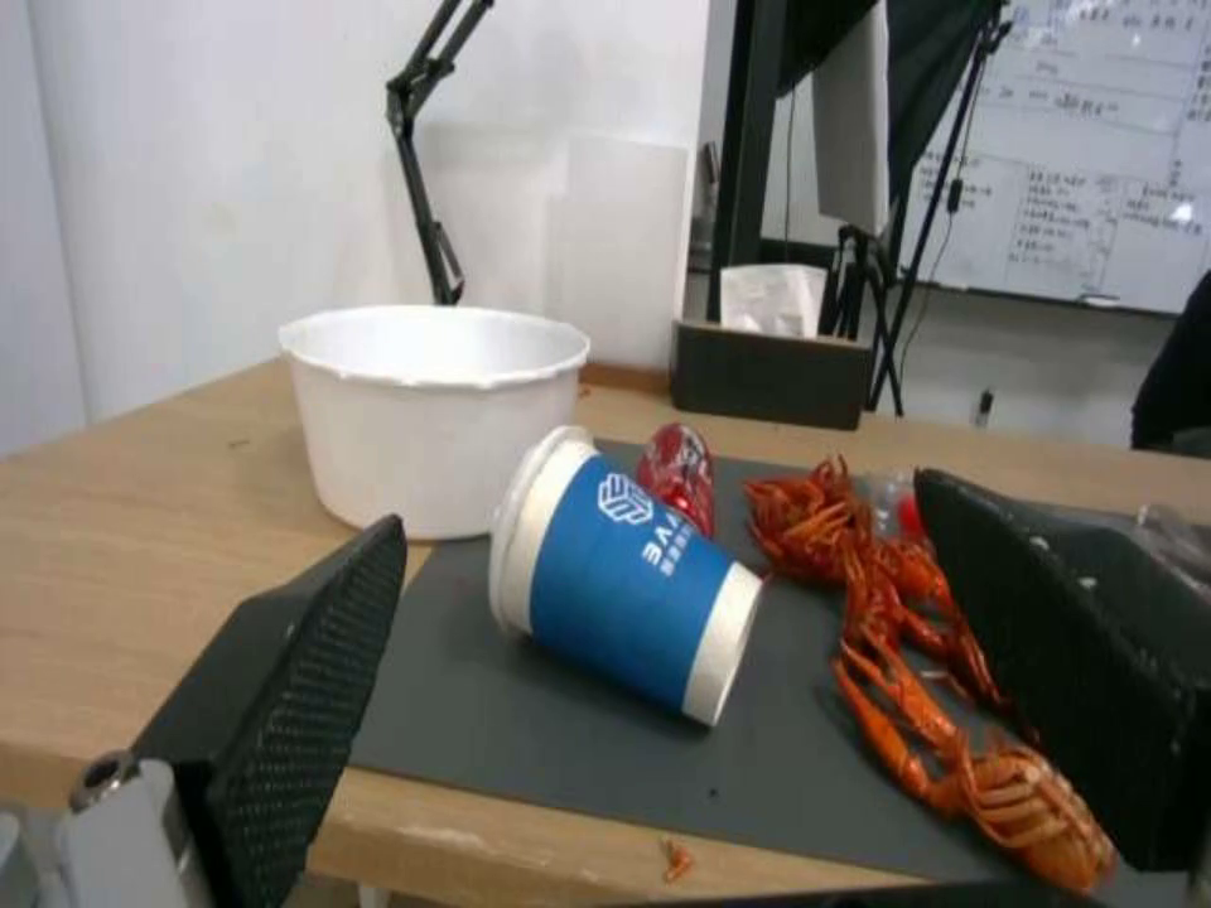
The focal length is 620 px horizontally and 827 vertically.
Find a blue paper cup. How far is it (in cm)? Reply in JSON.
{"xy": [599, 571], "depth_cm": 28.0}
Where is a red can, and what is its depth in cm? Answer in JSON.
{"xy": [675, 471], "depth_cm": 37.2}
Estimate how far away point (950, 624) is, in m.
0.371
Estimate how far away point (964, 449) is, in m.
0.714
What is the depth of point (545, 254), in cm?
82.4
